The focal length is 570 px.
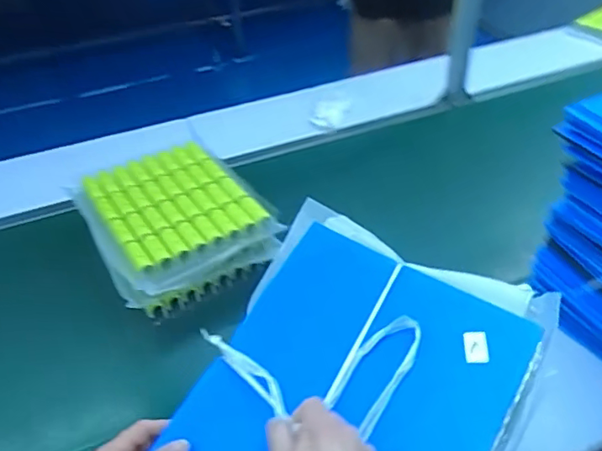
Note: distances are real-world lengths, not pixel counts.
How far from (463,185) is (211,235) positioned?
951 millimetres

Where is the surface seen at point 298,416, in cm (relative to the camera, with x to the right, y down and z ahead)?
(-0.2, 16.9, 50.1)

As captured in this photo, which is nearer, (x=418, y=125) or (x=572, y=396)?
(x=572, y=396)

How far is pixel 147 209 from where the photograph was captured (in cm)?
106.8

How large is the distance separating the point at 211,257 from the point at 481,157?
95.5 centimetres

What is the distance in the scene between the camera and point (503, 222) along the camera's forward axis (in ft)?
5.80

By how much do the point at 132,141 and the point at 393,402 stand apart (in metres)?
1.24

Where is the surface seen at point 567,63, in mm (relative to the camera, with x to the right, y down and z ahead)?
(811, -493, 1726)

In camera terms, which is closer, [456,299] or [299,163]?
[456,299]

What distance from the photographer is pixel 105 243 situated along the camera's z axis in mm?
1028

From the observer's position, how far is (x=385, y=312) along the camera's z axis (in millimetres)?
583

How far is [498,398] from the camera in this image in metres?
0.54

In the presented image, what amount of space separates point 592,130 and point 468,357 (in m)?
0.39

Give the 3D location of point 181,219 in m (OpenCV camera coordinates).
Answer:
(-0.221, -0.012, 1.044)

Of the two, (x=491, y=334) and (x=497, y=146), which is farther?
(x=497, y=146)

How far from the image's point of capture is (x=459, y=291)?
586mm

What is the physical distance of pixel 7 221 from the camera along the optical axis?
1338mm

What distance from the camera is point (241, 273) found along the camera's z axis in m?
1.05

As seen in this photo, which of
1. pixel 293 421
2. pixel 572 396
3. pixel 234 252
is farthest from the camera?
pixel 234 252

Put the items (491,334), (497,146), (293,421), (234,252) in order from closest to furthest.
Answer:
(293,421), (491,334), (234,252), (497,146)

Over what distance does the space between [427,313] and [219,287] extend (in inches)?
21.34

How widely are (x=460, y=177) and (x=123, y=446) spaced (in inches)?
52.57

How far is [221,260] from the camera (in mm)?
1019
